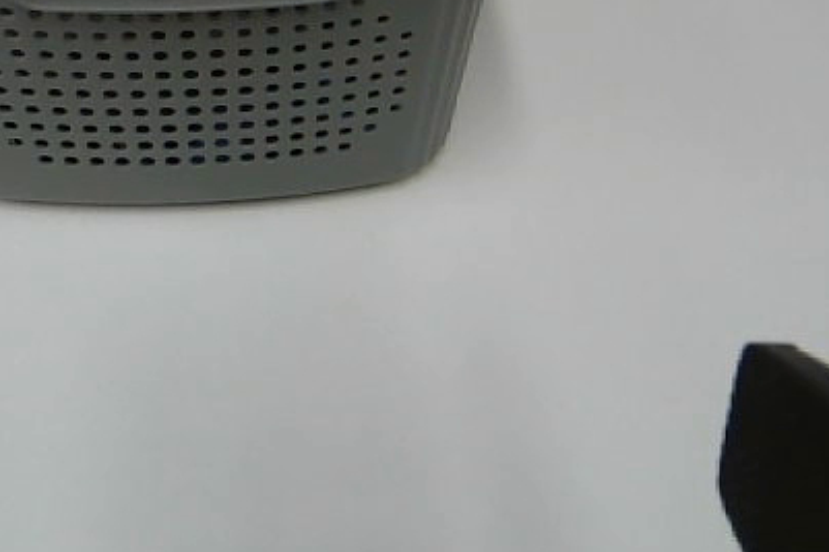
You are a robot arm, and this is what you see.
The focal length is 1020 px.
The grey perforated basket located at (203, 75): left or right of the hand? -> left
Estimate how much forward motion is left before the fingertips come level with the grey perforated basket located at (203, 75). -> approximately 26.2 centimetres
